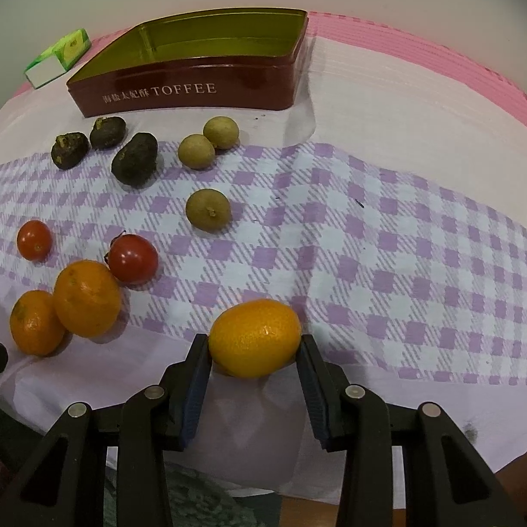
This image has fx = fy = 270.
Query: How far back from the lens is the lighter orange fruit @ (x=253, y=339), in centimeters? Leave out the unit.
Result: 10
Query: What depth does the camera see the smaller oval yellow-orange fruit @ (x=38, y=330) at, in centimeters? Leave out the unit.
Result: 11
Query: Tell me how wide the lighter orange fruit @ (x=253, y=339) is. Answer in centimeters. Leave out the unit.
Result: 4
